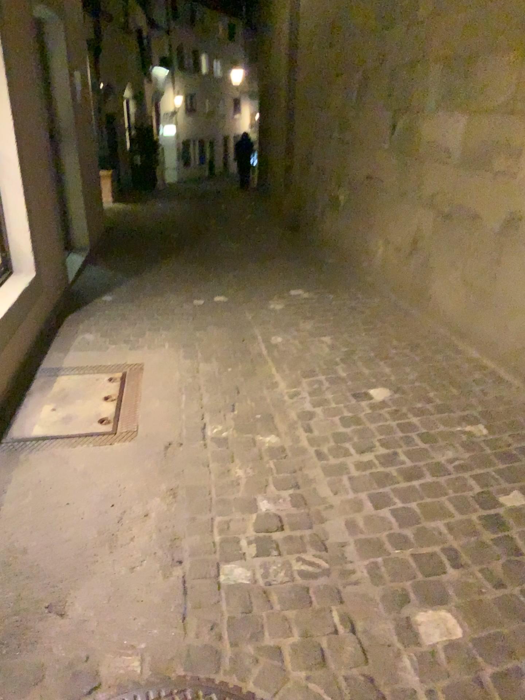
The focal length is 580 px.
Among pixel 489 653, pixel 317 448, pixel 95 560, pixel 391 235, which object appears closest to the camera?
pixel 489 653

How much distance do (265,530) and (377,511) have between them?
0.41 m

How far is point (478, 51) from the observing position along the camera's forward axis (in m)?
3.30

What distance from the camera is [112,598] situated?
169cm

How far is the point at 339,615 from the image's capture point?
65.1 inches

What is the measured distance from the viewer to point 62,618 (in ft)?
5.34

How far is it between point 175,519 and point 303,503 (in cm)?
47

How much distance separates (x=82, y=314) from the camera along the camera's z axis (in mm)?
4047

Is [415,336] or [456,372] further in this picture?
[415,336]

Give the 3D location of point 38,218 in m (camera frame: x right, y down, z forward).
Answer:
(-1.39, -0.77, 3.60)

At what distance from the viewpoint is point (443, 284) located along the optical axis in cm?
376

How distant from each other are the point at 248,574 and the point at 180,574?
0.69 feet

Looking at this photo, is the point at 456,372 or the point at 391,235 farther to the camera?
the point at 391,235

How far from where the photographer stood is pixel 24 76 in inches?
130

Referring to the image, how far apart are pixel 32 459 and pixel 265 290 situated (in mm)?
2620

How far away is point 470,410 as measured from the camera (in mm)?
2684

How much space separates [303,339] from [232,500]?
5.52ft

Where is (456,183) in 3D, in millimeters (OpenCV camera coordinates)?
(1197, -976, 3549)

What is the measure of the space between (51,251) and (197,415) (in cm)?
185

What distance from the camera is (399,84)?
4410mm

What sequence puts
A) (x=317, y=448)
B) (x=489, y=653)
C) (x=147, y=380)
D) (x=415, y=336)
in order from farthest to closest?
(x=415, y=336) → (x=147, y=380) → (x=317, y=448) → (x=489, y=653)

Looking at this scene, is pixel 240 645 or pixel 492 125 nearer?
pixel 240 645

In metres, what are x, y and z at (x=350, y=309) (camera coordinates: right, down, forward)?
(0.64, -0.24, 4.15)
